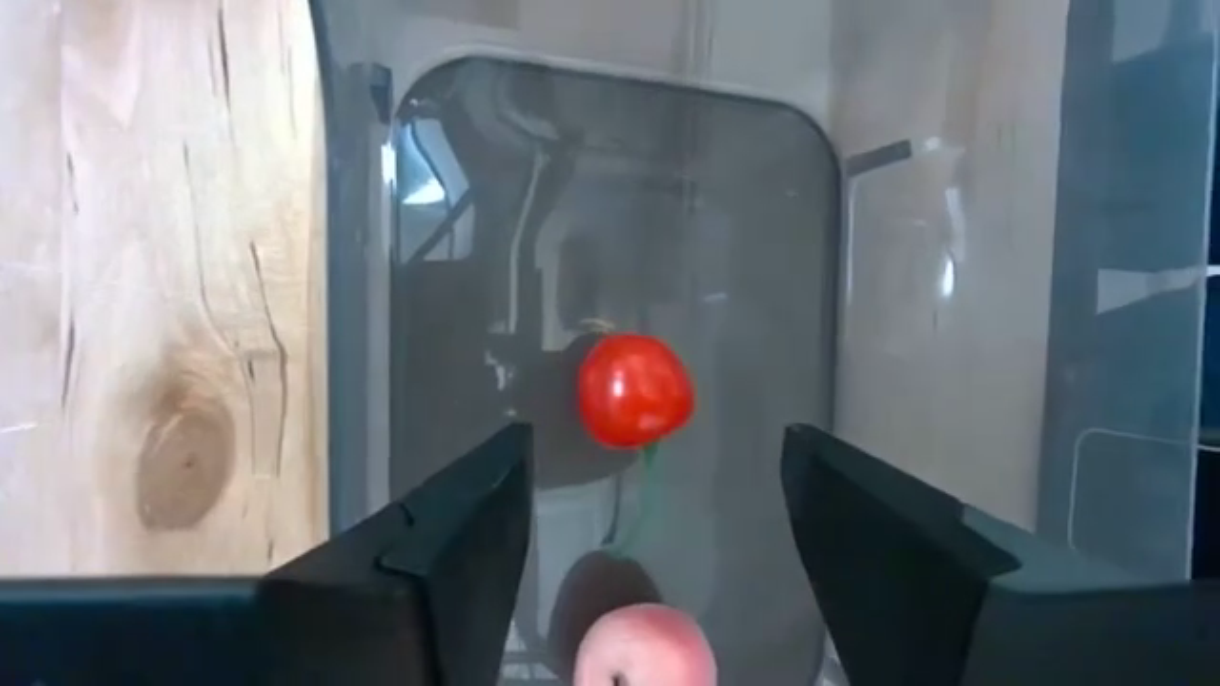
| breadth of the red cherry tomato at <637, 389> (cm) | 3 |
